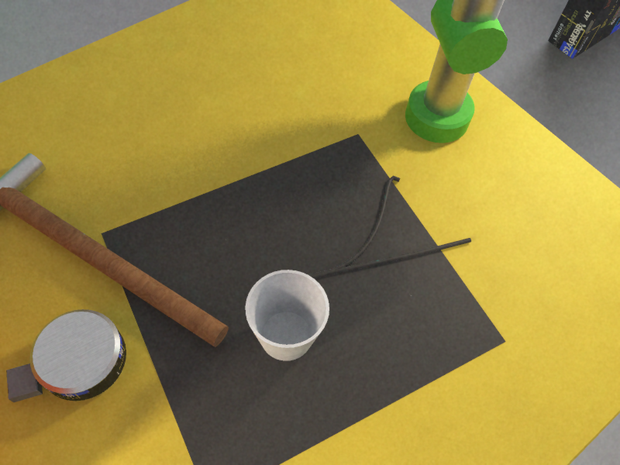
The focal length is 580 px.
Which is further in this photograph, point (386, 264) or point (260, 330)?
point (386, 264)

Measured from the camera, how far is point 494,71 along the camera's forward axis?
1.898 metres

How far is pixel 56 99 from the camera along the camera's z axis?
0.763 metres

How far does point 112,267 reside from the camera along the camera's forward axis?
616 millimetres

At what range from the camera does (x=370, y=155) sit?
740 millimetres

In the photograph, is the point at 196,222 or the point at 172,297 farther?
the point at 196,222

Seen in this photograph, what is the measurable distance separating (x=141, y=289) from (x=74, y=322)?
0.236ft

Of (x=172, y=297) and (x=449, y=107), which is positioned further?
(x=449, y=107)

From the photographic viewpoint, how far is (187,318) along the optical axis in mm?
592

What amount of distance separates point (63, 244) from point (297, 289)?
26.7cm

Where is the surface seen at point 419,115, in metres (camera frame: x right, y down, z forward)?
(0.139, -0.148, 0.734)

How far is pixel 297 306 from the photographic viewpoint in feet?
2.000

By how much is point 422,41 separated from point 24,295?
2.071 ft

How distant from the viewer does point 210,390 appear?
0.580 m

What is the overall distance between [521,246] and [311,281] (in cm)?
27.8

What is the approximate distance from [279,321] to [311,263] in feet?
0.260

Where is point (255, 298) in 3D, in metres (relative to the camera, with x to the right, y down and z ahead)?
(-0.053, 0.065, 0.566)

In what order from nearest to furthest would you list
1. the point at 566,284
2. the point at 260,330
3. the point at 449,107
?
the point at 260,330 → the point at 566,284 → the point at 449,107

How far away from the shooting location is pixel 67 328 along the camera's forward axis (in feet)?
1.870

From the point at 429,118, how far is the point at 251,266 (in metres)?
0.293

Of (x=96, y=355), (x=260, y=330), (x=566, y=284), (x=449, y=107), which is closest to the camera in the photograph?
(x=96, y=355)

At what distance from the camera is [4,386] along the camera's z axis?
57.4 cm

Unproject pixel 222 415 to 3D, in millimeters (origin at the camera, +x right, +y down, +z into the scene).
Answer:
(-86, 179, 569)
